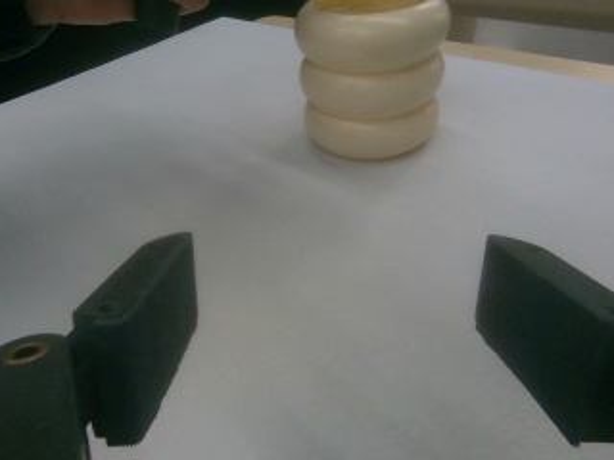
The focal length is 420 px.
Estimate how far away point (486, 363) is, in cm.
18.8
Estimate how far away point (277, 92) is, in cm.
41.3
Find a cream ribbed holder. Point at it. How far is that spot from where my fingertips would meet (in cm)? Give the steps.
Where the fingertips would meet: pixel (331, 254), depth ≈ 11.2 cm
Cream ribbed holder: pixel (371, 71), depth ≈ 26.9 cm
Forward = object depth - fingertip depth = 26.9 - 11.2 = 15.7 cm
Right of the fingertips ≈ 3.8 cm
Down from the fingertips ≈ -10.9 cm
Total distance = √(forward² + right² + down²) = √(15.7² + 3.8² + (-10.9)²) = 19.5 cm
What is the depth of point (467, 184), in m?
0.284
